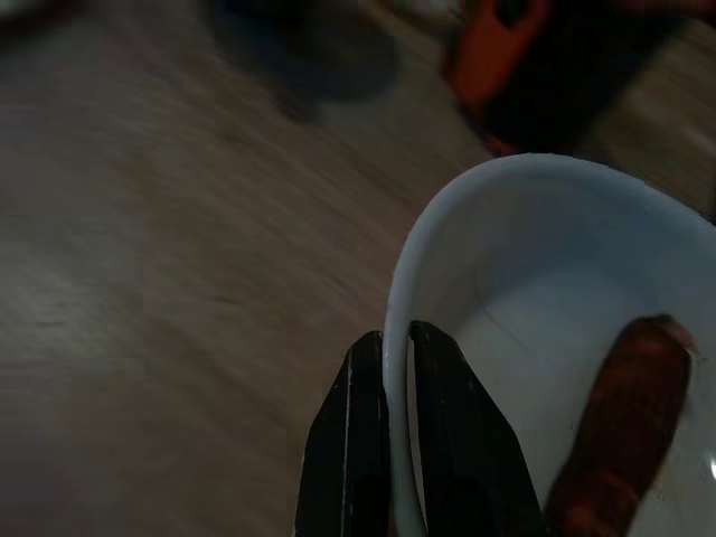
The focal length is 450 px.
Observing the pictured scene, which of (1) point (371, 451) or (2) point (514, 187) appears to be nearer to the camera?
(1) point (371, 451)

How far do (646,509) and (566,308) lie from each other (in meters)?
0.058

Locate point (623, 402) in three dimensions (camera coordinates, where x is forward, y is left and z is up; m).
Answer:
(0.139, -0.082, -0.044)

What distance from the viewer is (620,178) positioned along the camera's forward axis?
0.433 ft

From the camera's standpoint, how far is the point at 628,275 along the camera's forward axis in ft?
0.482

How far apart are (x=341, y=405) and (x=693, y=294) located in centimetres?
12.3

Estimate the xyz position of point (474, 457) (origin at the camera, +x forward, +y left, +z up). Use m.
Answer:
(0.067, -0.017, -0.029)

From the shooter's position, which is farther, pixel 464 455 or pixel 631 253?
pixel 631 253

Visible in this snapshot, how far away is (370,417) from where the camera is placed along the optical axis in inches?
2.90

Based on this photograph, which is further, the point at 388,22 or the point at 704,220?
the point at 388,22

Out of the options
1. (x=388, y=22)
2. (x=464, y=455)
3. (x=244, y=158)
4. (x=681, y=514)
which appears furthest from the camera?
(x=388, y=22)

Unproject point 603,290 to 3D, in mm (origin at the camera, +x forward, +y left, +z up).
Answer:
(148, -81, -9)

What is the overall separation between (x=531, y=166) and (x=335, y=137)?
0.115 metres

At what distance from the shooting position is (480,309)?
140 mm

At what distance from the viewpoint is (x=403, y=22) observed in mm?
267

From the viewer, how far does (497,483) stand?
64 mm

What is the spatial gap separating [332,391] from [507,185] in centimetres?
7.7

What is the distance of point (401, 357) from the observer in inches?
3.53

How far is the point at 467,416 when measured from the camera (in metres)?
0.073

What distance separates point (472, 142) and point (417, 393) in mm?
189

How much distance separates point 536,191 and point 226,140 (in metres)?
0.134

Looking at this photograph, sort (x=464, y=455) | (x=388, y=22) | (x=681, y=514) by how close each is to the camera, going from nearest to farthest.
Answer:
(x=464, y=455) → (x=681, y=514) → (x=388, y=22)

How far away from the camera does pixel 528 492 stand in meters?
0.064
